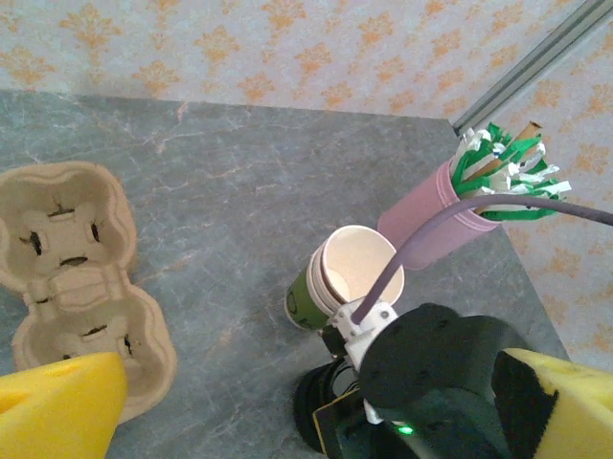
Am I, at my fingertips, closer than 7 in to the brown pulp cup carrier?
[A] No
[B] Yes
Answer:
A
